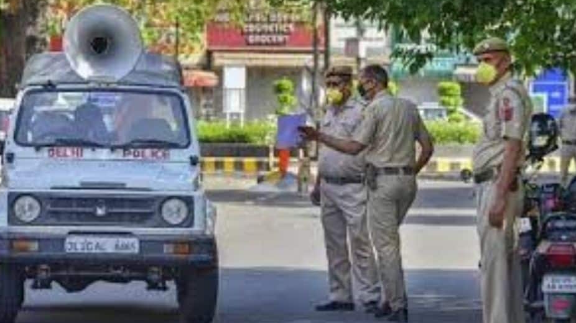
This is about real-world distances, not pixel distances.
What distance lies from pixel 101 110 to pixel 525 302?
13.2ft

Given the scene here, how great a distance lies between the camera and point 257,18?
62.6 meters

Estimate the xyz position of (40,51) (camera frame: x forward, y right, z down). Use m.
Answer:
(36.75, -4.84, -2.16)

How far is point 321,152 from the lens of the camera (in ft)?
51.1

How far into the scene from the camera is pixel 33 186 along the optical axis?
1350 cm

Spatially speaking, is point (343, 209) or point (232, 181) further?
point (232, 181)

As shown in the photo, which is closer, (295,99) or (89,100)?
(89,100)

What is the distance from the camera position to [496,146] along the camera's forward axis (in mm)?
11688

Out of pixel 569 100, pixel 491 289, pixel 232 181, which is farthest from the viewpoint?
pixel 232 181

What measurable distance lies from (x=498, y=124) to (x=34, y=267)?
3.71 metres

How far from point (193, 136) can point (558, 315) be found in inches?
175

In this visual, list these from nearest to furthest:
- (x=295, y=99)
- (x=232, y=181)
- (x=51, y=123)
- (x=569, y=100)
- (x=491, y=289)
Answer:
(x=491, y=289) → (x=51, y=123) → (x=569, y=100) → (x=232, y=181) → (x=295, y=99)

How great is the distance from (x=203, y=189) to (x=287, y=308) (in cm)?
202

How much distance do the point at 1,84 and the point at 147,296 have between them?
21430 mm

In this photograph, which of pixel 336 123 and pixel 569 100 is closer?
pixel 336 123

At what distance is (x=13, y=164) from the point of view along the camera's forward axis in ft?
45.5

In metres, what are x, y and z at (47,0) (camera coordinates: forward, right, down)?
(37.43, -4.78, -3.20)

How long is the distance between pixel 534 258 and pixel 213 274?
10.6 feet

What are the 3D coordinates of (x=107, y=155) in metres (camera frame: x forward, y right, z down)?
(14.05, -1.34, -0.04)

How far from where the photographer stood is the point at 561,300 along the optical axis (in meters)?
10.8

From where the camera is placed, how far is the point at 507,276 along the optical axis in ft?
38.1

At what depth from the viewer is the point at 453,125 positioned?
4916cm

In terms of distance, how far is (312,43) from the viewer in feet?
196
